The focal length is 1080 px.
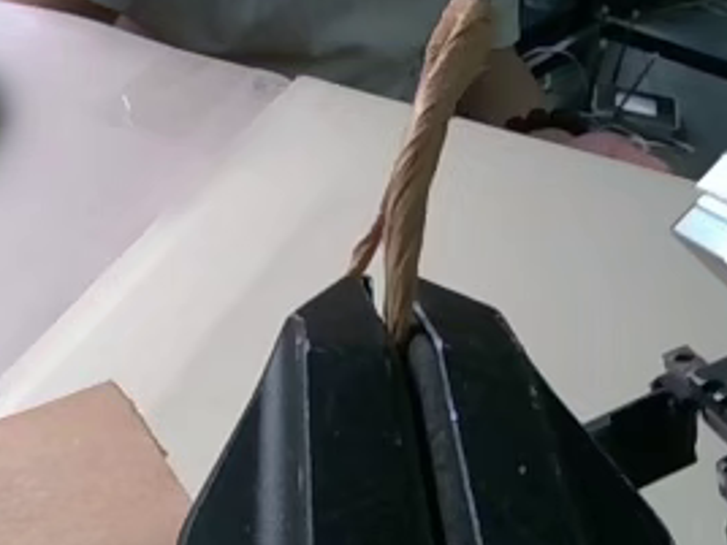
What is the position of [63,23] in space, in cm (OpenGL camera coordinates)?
(-19.0, 15.8, -66.8)

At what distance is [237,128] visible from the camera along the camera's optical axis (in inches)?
23.23

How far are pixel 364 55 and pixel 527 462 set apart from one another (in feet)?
2.65

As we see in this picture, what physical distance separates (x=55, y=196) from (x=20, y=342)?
0.363 ft

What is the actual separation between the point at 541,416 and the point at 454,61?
0.03m

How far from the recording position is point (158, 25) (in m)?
0.80

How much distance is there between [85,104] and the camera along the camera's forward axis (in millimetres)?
584

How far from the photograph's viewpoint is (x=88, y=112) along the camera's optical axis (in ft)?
1.89

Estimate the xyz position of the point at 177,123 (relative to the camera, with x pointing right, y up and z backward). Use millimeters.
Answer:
(-102, 81, -581)

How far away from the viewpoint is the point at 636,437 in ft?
0.91

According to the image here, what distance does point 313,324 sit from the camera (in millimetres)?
82

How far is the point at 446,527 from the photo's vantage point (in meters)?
0.07

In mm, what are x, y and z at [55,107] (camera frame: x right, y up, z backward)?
(-168, 90, -575)

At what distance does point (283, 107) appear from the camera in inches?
24.58

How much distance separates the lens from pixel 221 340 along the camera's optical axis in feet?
1.42
